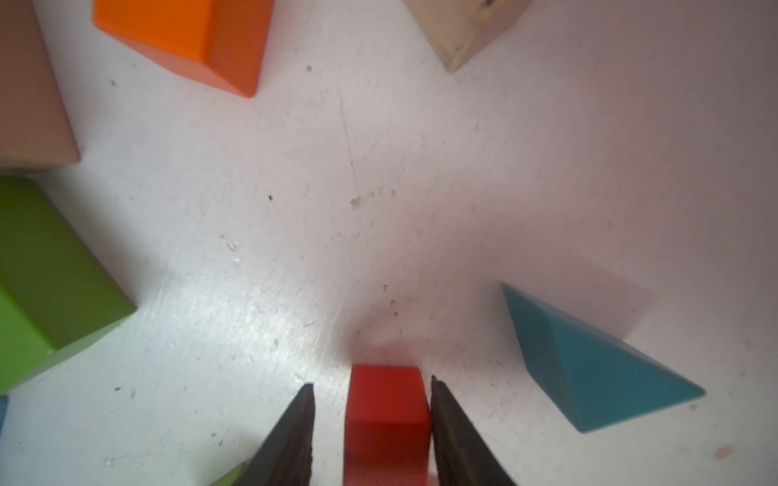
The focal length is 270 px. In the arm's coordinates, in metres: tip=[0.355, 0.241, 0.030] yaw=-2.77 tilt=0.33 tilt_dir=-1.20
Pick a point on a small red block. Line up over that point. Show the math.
Small red block: at (384, 403)
Spot straight below the gripper: (379, 398)
Offset right in the picture: about 0.001 m
Offset up in the picture: about 0.006 m
Picture right, in the arm's axes = (cos(yaw), sin(yaw)) = (cos(-2.77), sin(-2.77)) = (-0.932, -0.363)
Picture up, in the arm's axes = (-sin(yaw), cos(yaw)) = (0.363, -0.932)
Move = offset right * picture right + offset up * picture up = 0.001 * (-0.932, -0.363) + 0.006 * (0.363, -0.932) = (0.001, -0.006) m
New position = tip + move = (0.355, 0.241) + (0.001, -0.006) = (0.356, 0.235) m
Distance to move = sqrt(0.001^2 + (-0.006)^2) = 0.006 m
Lined up to begin with (within 0.02 m)? 0.006 < 0.02, so yes
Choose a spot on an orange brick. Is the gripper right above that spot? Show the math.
Orange brick: at (181, 37)
Spot straight below the gripper: (379, 398)
Offset right in the picture: about -0.053 m
Offset up in the picture: about 0.103 m
Picture right, in the arm's axes = (cos(yaw), sin(yaw)) = (cos(-2.77), sin(-2.77)) = (-0.932, -0.363)
Picture up, in the arm's axes = (-sin(yaw), cos(yaw)) = (0.363, -0.932)
Move = offset right * picture right + offset up * picture up = -0.053 * (-0.932, -0.363) + 0.103 * (0.363, -0.932) = (0.087, -0.077) m
New position = tip + move = (0.355, 0.241) + (0.087, -0.077) = (0.442, 0.164) m
Distance to move = sqrt(0.087^2 + (-0.077)^2) = 0.116 m
Lined up (within 0.02 m)? 0.116 >= 0.02, so no
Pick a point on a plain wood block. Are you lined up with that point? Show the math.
Plain wood block: at (463, 29)
Spot straight below the gripper: (379, 398)
Offset right in the picture: about 0.023 m
Offset up in the picture: about 0.108 m
Picture right, in the arm's axes = (cos(yaw), sin(yaw)) = (cos(-2.77), sin(-2.77)) = (-0.932, -0.363)
Picture up, in the arm's axes = (-sin(yaw), cos(yaw)) = (0.363, -0.932)
Move = offset right * picture right + offset up * picture up = 0.023 * (-0.932, -0.363) + 0.108 * (0.363, -0.932) = (0.018, -0.109) m
New position = tip + move = (0.355, 0.241) + (0.018, -0.109) = (0.373, 0.132) m
Distance to move = sqrt(0.018^2 + (-0.109)^2) = 0.110 m
Lined up (within 0.02 m)? 0.110 >= 0.02, so no
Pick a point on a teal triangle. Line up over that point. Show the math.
Teal triangle: at (590, 369)
Spot straight below the gripper: (379, 398)
Offset right in the picture: about 0.064 m
Offset up in the picture: about 0.017 m
Picture right, in the arm's axes = (cos(yaw), sin(yaw)) = (cos(-2.77), sin(-2.77)) = (-0.932, -0.363)
Picture up, in the arm's axes = (-sin(yaw), cos(yaw)) = (0.363, -0.932)
Move = offset right * picture right + offset up * picture up = 0.064 * (-0.932, -0.363) + 0.017 * (0.363, -0.932) = (-0.053, -0.039) m
New position = tip + move = (0.355, 0.241) + (-0.053, -0.039) = (0.302, 0.202) m
Distance to move = sqrt((-0.053)^2 + (-0.039)^2) = 0.066 m
Lined up to begin with (within 0.02 m)? 0.066 >= 0.02, so no
